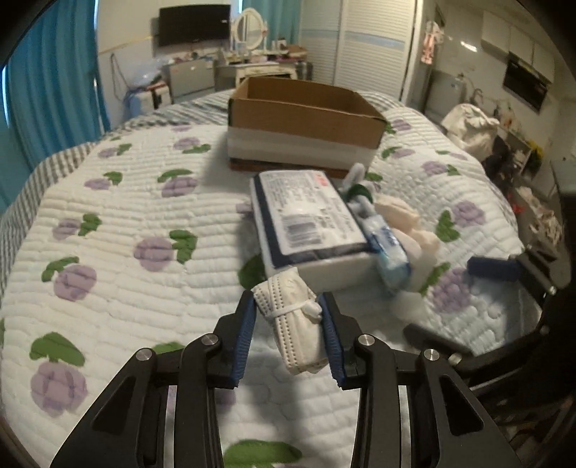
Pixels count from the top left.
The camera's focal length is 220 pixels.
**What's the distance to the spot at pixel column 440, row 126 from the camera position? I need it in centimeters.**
119.4 cm

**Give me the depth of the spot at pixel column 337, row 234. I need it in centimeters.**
16.0 cm

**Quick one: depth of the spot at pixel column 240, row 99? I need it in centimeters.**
22.4 cm

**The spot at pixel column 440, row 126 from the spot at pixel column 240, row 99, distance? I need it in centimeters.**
169.9 cm

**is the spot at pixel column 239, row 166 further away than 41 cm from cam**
no

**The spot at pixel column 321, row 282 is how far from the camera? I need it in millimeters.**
162 mm

